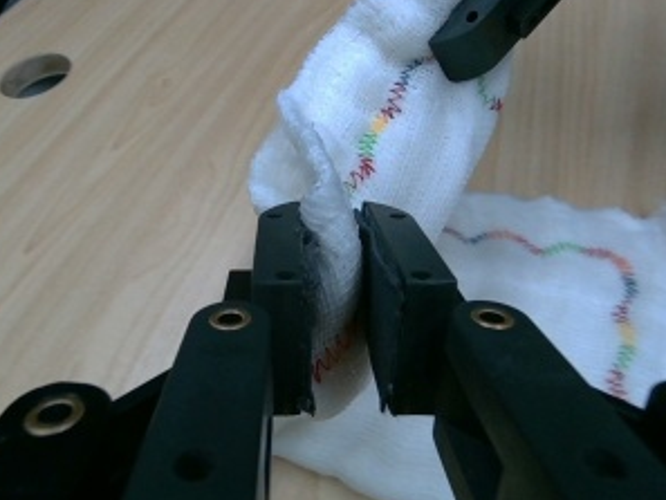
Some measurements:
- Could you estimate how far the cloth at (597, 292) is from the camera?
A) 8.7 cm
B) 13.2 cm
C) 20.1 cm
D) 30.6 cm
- C
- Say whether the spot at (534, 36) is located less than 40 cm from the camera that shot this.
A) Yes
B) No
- A
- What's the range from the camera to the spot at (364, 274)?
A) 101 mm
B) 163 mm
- A
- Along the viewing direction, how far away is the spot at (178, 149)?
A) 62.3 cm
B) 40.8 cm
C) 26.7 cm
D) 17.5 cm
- C
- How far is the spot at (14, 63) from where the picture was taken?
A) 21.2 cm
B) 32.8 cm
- B
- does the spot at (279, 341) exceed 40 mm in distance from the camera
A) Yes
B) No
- A
